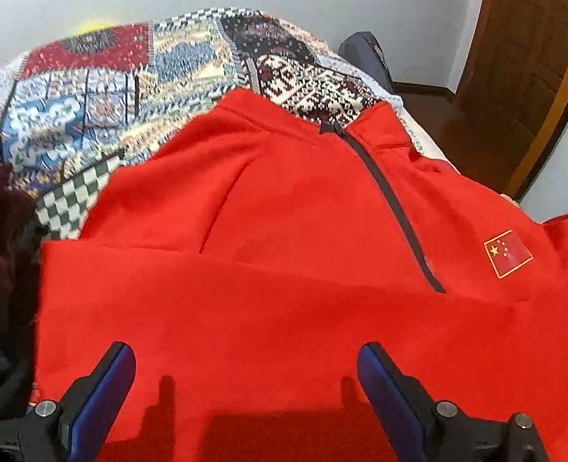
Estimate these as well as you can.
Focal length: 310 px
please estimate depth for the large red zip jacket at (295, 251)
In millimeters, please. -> The depth is 199 millimeters.
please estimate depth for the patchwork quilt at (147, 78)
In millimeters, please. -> The depth is 435 millimeters.
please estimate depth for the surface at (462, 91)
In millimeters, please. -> The depth is 1721 millimeters.
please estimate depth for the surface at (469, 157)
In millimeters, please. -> The depth is 1384 millimeters.
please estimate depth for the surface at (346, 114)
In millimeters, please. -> The depth is 442 millimeters.
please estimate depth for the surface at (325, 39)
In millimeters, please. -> The depth is 1346 millimeters.
